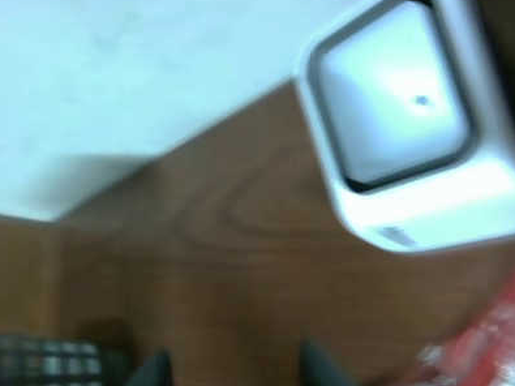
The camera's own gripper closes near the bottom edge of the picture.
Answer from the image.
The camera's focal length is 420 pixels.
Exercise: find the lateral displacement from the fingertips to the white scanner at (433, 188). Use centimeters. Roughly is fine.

Should be 9 cm to the right.

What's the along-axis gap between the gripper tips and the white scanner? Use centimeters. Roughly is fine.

About 11 cm along the axis.

